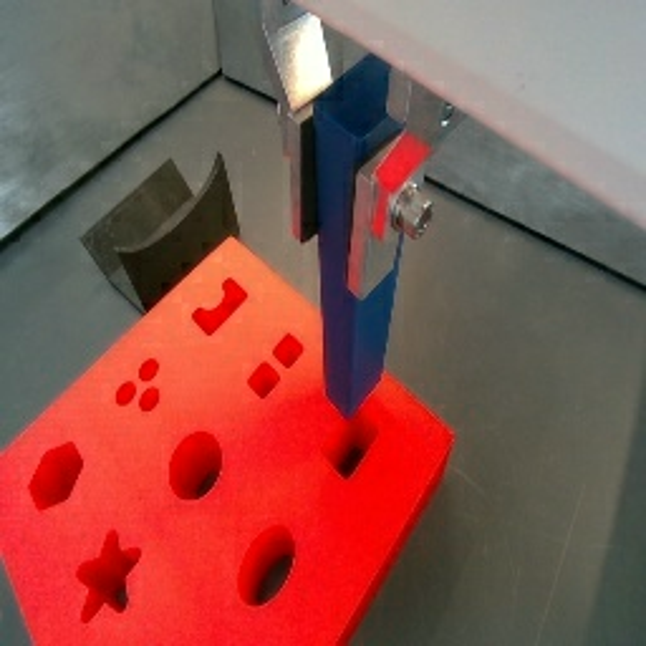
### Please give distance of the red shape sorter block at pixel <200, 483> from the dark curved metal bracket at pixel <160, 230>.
242 millimetres

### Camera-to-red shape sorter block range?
287 millimetres

